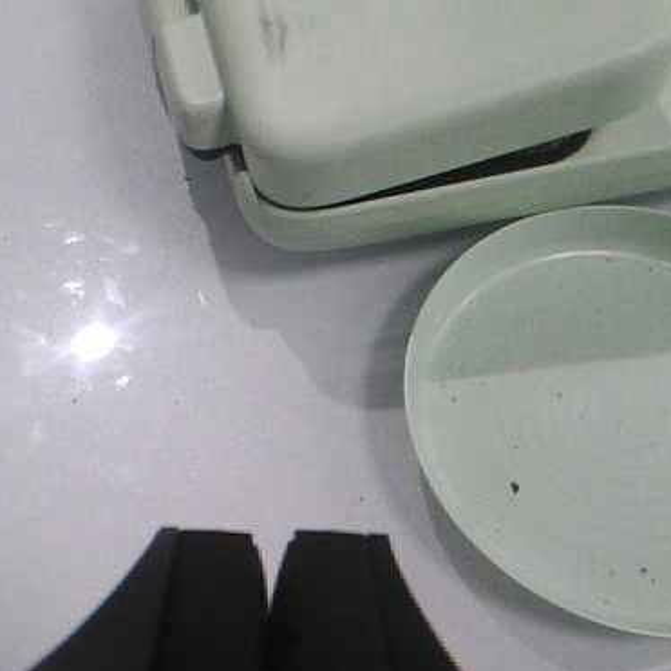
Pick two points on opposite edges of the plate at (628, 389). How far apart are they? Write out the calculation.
True span ≈ 18.4 cm
Edge pixels: (628, 208), (628, 630)
Apparent span = 630 - 208 = 422 px
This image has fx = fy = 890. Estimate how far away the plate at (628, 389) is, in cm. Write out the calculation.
Depth = focal length × true span / apparent span = 890 × 18.4 / 422 = 38.8 cm
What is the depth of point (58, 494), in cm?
36.6
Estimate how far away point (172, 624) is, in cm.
9.5
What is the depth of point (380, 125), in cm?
31.8
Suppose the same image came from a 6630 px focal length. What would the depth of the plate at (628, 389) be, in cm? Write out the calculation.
Depth = focal length × true span / apparent span = 6630 × 18.4 / 422 = 289.1 cm
